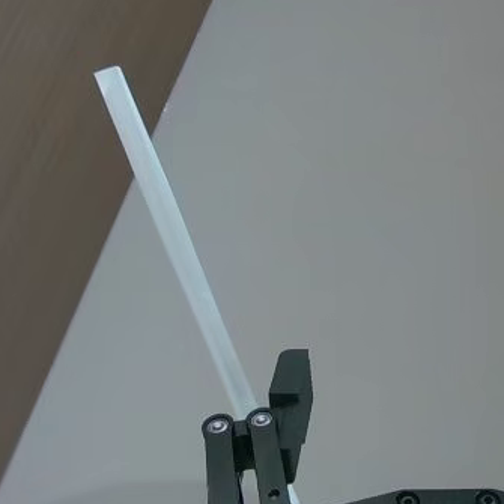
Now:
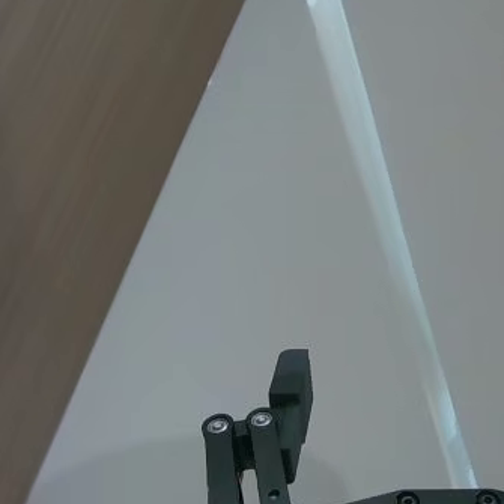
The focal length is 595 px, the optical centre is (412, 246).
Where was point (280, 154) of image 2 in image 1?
[225, 196]
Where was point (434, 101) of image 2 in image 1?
[374, 140]
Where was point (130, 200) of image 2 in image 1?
[74, 247]
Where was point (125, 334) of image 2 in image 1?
[73, 379]
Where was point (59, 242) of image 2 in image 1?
out of view
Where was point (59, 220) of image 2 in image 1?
out of view
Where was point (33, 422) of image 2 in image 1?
out of view
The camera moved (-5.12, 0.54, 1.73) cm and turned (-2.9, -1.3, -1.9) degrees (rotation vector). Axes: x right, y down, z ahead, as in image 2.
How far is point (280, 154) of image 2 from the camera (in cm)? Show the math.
Same point in image 1: (225, 196)
Lens distortion: small
Corrected for the turn = (225, 196) rotated by (2.9, 1.3, 1.9) degrees = (241, 160)
Shift in x = 241 - 280 = -39 px
Pixels from centre = 241 - 412 = -171 px
Depth = (focal length · move right - pixels from centre · move ahead) / shift = (595 · (-5.12) - (-171) · 1.73) / (-39) = (-3046.4 - (-295.83)) / (-39) = -2750.57 / (-39) = 70.5 cm
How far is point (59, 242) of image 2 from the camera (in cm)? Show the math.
Same point in image 1: out of view, so can't triangulate
Depth ≈ 53.2 cm
